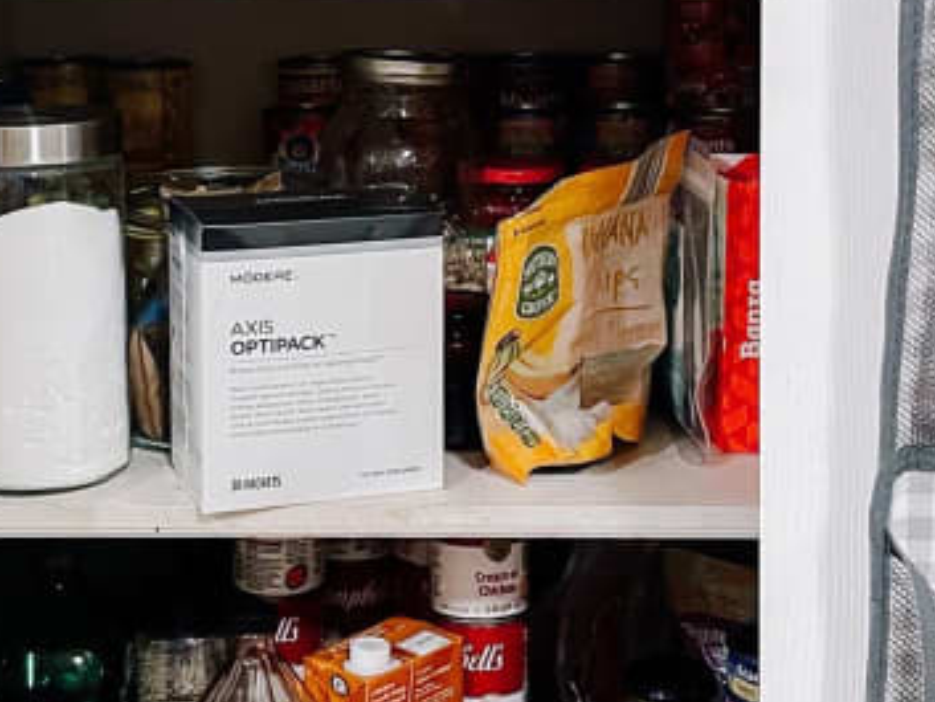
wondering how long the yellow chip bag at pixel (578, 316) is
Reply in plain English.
Estimated 0.22 m.
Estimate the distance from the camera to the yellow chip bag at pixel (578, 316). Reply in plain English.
The depth is 1.64 m.
